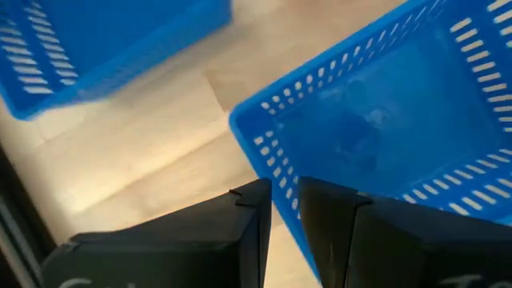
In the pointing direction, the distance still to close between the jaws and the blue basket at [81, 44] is 5 inches.
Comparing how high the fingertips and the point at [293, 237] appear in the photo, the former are higher.
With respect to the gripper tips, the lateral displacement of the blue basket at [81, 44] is 6 inches left.
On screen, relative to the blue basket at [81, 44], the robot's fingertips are lower.
